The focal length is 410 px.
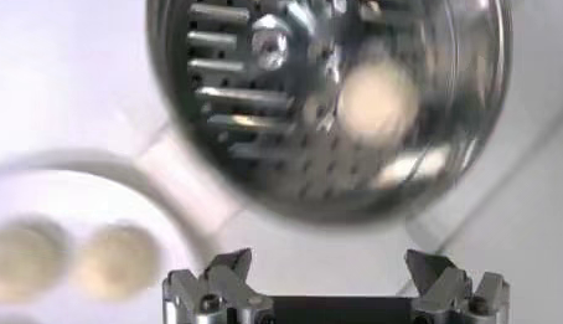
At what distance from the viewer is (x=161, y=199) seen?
49.0 centimetres

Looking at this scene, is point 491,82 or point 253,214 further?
point 253,214

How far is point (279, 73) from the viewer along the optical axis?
0.391 m

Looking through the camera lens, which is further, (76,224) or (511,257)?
(511,257)

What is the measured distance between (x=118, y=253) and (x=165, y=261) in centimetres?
5.3

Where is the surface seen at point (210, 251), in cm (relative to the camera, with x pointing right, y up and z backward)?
(-8.5, -10.8, -50.0)

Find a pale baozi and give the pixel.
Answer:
(378, 99)

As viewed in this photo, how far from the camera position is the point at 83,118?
1.558 ft

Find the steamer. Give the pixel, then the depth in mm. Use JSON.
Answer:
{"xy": [220, 45], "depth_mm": 375}

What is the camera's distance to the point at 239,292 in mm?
158

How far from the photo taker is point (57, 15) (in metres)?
0.468

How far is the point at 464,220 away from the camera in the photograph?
0.571 metres

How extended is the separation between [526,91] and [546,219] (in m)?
0.199

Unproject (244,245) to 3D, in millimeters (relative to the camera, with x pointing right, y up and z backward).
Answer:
(-44, -104, -512)

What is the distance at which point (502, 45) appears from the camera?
0.337m

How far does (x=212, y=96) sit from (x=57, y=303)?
303 mm

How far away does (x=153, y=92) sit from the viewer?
48.9 cm

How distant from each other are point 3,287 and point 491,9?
0.569 m

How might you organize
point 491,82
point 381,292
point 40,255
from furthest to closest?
point 381,292 > point 40,255 > point 491,82
